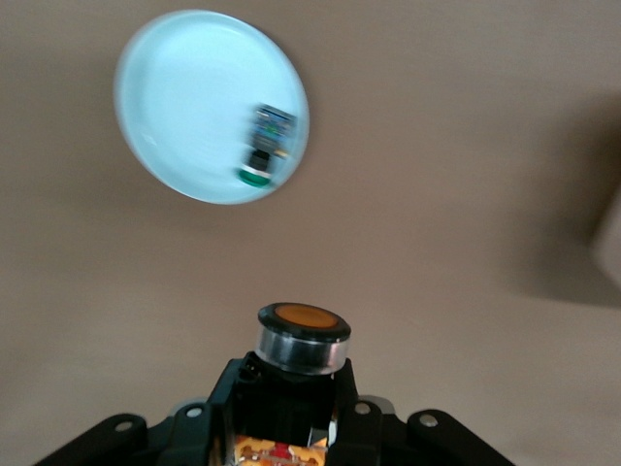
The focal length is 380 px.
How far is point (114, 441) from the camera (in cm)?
10.2
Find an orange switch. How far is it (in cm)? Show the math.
Position in the image: (302, 338)
Edges: (260, 332), (348, 346)
Size in the image = √((348 - 260)² + (346 - 332)²) = 89 px
Physical size ≈ 3.2 cm
Depth = focal length × physical size / size in the image = 380 × 3.2 / 89 = 13.7 cm
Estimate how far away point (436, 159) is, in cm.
40.1
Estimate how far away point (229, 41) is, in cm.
35.2
